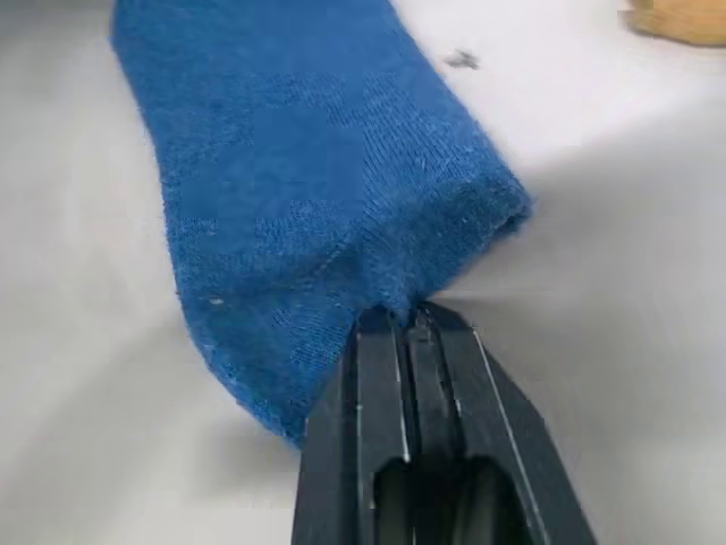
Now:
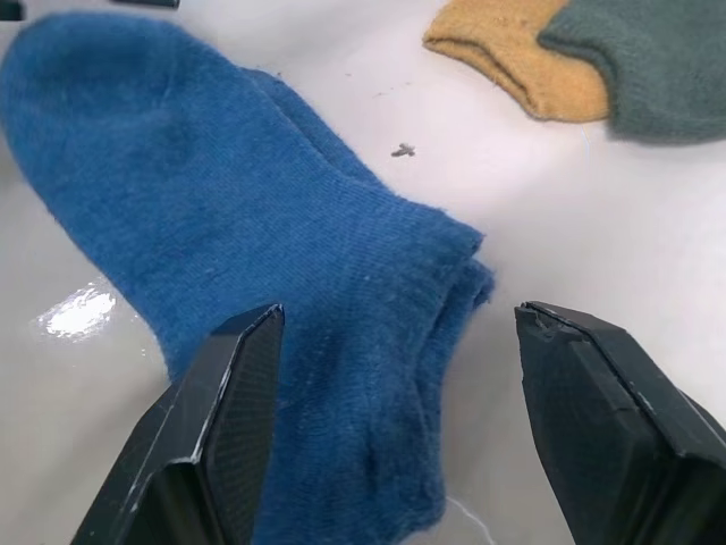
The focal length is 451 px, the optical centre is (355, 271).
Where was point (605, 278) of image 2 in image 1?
[687, 274]
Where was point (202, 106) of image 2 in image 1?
out of view
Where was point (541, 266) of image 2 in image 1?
[600, 241]
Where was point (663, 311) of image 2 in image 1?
out of view
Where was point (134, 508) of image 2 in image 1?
on the gripper
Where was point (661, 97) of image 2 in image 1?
out of view
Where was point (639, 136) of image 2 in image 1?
out of view
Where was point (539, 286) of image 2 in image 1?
[588, 268]
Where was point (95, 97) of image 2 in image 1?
out of view
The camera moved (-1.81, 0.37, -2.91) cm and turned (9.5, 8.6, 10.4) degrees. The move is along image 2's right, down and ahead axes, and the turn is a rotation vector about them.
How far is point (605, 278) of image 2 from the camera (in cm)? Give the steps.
Match in image 1: (687, 274)
Lens distortion: small
Corrected for the turn = (687, 274) rotated by (-9.5, -8.6, -10.4) degrees = (596, 296)
Disparity in y = 296 - 278 = 18 px
Pixels from centre = 296 - 271 = 25 px
Depth = (focal length · move down - pixels from centre · move ahead) / disparity = (451 · 0.37 - 25 · (-2.91)) / 18 = (166.87 - (-72.75)) / 18 = 239.62 / 18 = 13.3 cm
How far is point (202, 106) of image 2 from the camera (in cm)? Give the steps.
Match in image 1: out of view, so can't triangulate
Depth ≈ 15.4 cm
